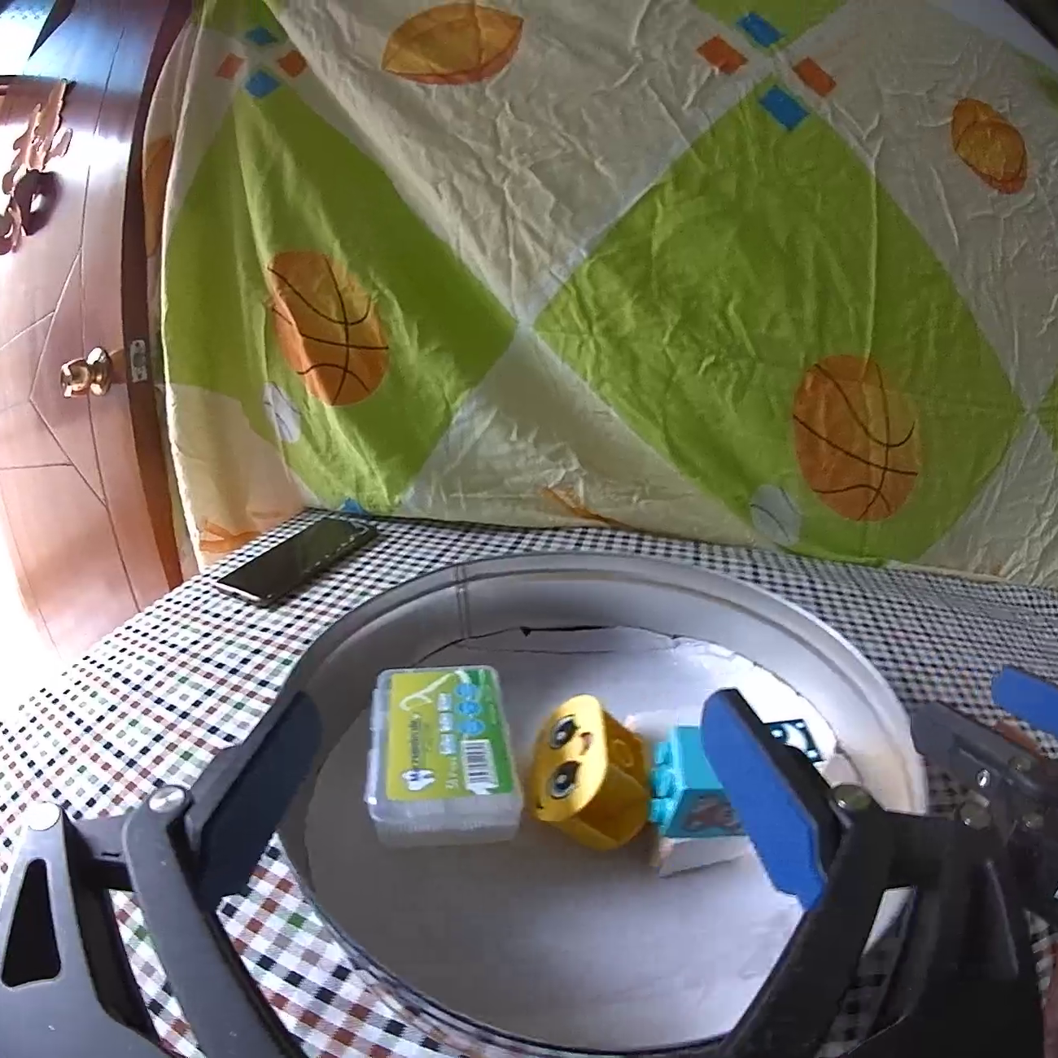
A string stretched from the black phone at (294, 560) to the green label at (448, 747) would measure 12.3 inches.
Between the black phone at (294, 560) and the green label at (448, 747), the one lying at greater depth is the black phone.
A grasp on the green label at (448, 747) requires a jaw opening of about 1.7 inches.
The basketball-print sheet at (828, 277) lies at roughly 12.2 inches from the camera.
